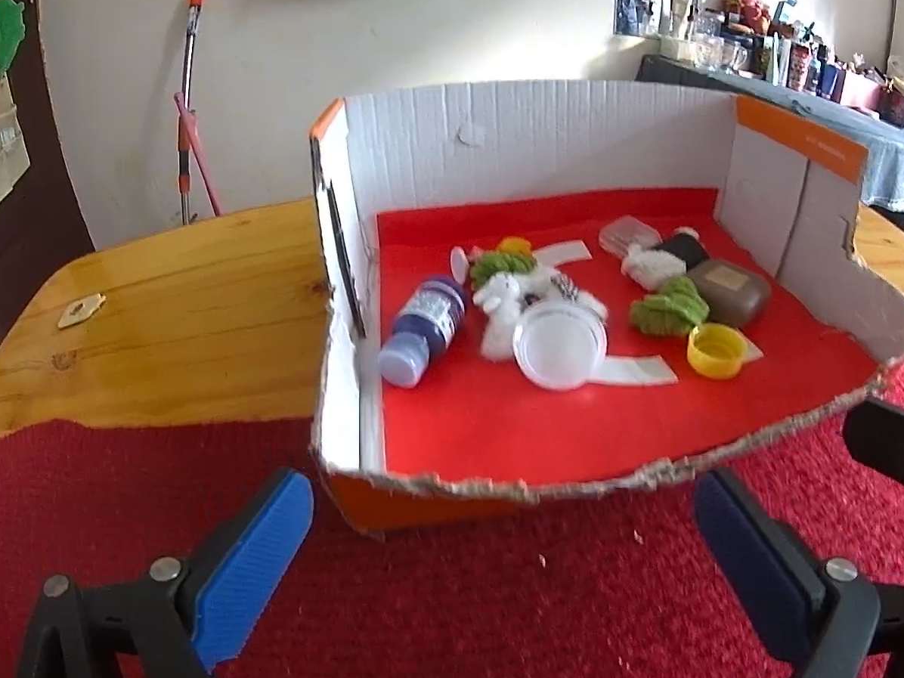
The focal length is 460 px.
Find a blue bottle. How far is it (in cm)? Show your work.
Pixel: (424, 330)
Endpoints: (398, 313), (447, 349)
Apparent size = sqrt((447 - 398)^2 + (349 - 313)^2) = 61 px
Physical size: about 2.8 cm
Distance from the camera = focal length * physical size / apparent size = 460 * 2.8 / 61 = 21.1 cm
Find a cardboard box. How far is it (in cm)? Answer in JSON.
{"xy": [351, 480], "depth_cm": 12.3}
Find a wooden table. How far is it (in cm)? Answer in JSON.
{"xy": [162, 329], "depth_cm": 25.5}
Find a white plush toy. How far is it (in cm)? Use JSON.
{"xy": [502, 306], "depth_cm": 22.2}
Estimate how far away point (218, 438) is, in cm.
18.5
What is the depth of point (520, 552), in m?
0.151
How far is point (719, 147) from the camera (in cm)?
30.0
